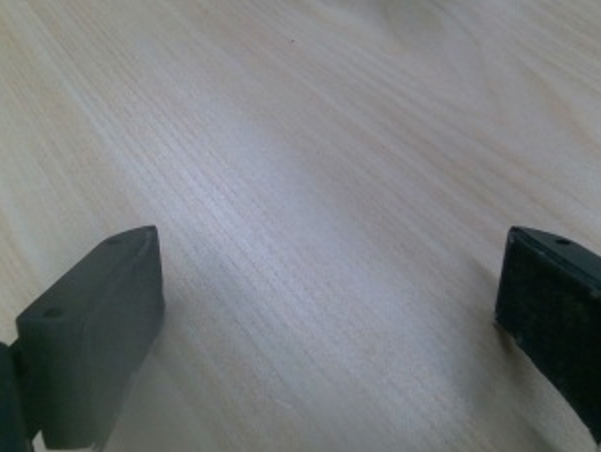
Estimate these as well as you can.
Prompt: Quick one: depth of the surface at [564, 273]? I need it in millimetres.
Response: 72

Prompt: Quick one: depth of the surface at [206, 299]? I need it in millimetres.
Response: 104

Prompt: Quick one: depth of the surface at [484, 243]? I need it in millimetres.
Response: 113

Prompt: Quick one: depth of the surface at [516, 257]? I need it in millimetres.
Response: 83

Prompt: Quick one: depth of the surface at [200, 203]? I need it in millimetres.
Response: 116

Prompt: Quick one: depth of the surface at [260, 113]? I need it in millimetres.
Response: 131

Prompt: Would you say the surface at [170, 381] sits under 62 mm away from the camera? Answer yes or no.
Response: no

